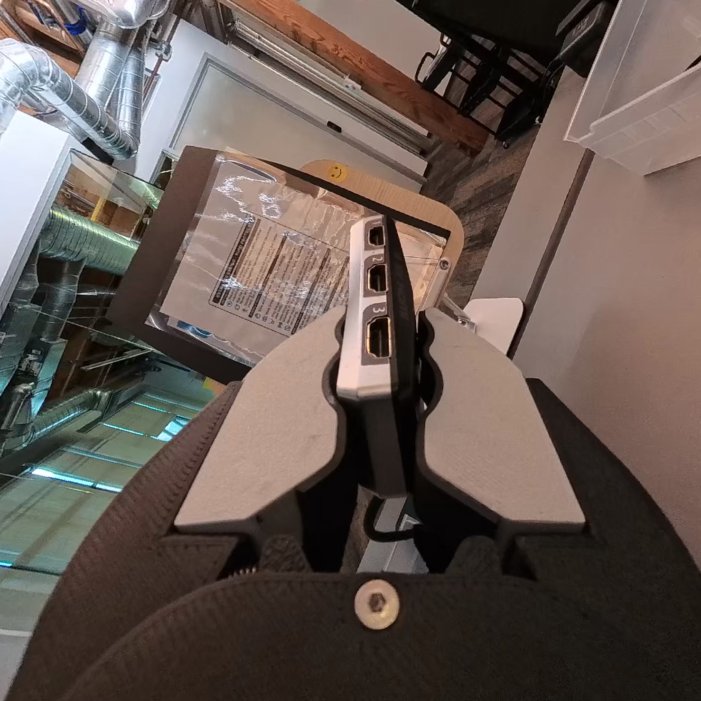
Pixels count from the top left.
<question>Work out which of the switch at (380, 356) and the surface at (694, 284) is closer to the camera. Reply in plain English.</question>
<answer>The switch at (380, 356).</answer>
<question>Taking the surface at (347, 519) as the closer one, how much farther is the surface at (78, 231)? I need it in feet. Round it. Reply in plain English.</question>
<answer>The surface at (78, 231) is farther by 12 feet.</answer>
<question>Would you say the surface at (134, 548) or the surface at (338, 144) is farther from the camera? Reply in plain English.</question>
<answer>The surface at (338, 144), I'd say.</answer>
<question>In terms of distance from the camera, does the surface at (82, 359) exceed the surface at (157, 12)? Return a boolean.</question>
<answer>true</answer>
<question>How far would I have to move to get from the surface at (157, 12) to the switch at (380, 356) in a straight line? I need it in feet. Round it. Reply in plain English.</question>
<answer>About 13 feet apart.</answer>
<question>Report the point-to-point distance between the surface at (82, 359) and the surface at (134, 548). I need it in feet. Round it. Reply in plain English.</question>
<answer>My estimate is 21 feet.</answer>
